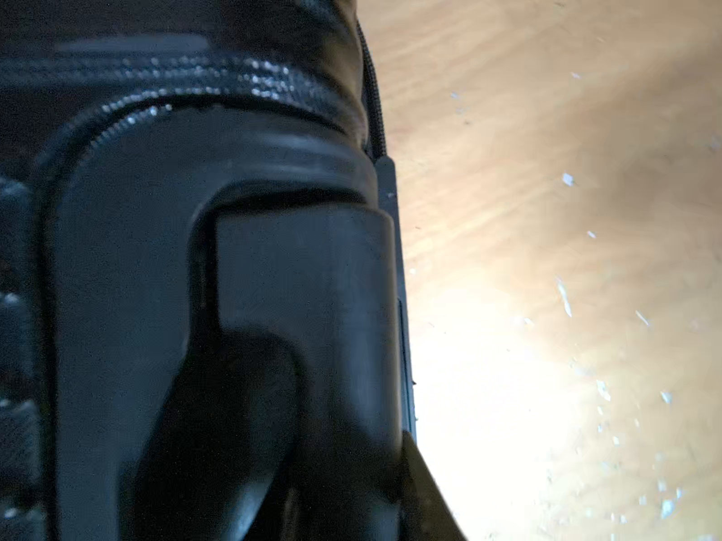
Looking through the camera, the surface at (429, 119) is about 10 inches away.
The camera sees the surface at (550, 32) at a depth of 10 inches.
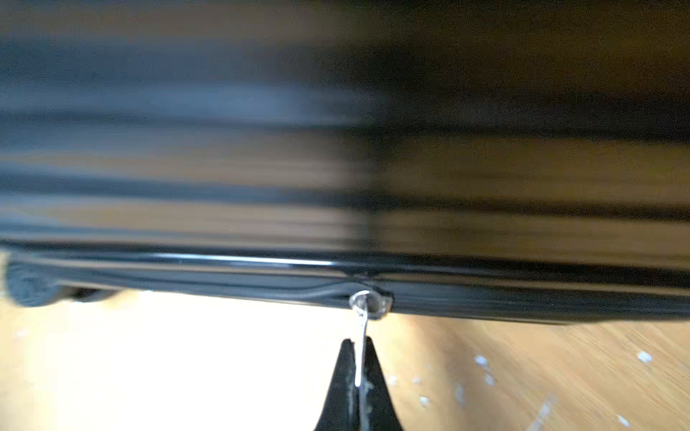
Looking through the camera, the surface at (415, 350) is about 7 inches away.
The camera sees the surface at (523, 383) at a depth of 6 inches.
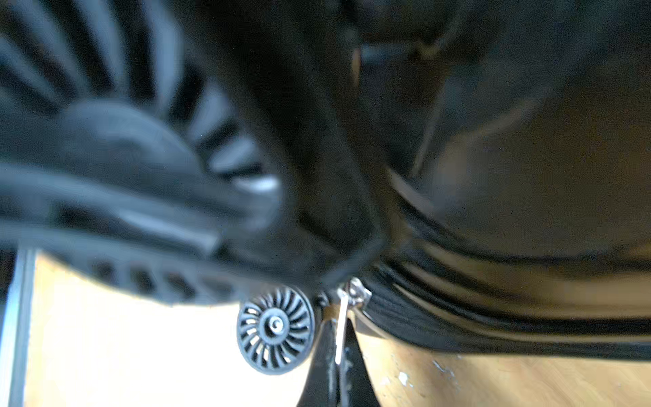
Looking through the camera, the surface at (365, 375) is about 3 inches away.
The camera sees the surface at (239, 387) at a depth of 6 inches.
